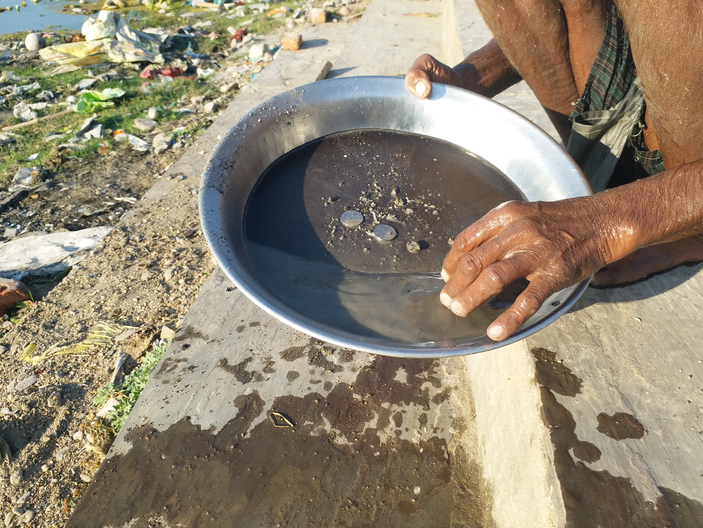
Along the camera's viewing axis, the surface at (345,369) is 72 cm out.
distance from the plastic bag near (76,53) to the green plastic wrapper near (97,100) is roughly 41 cm
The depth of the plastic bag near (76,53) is 180 cm.
